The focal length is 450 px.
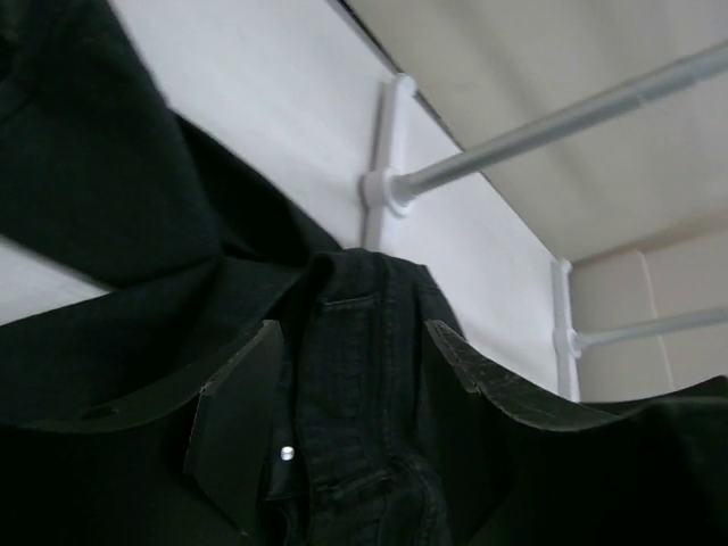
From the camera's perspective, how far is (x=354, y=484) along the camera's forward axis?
0.959 feet

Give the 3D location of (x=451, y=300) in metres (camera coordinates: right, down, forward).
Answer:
(0.104, 0.026, 0.553)

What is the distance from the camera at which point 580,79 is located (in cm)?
62.0

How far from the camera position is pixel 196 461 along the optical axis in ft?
0.256

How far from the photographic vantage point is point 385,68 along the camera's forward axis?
0.580 metres

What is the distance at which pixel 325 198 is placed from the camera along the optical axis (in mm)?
423

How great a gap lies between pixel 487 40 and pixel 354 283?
0.457 metres

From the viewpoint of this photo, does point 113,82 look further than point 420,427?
No

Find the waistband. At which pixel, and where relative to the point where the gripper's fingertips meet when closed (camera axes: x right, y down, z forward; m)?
[353, 387], offset (-0.004, 0.062, 0.176)

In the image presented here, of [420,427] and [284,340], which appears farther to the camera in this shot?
[420,427]

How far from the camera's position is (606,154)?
728mm

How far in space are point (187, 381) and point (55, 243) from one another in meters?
0.196

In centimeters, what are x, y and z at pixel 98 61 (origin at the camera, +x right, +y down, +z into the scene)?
(-13.8, -11.2, 22.6)

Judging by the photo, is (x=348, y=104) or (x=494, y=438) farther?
(x=348, y=104)

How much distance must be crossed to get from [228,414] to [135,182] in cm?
20.8

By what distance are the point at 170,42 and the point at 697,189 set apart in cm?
85.8

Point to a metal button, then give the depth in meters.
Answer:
(286, 453), 0.283 meters

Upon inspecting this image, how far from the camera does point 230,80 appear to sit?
1.212 feet

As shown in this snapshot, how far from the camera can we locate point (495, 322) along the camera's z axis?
2.074 feet
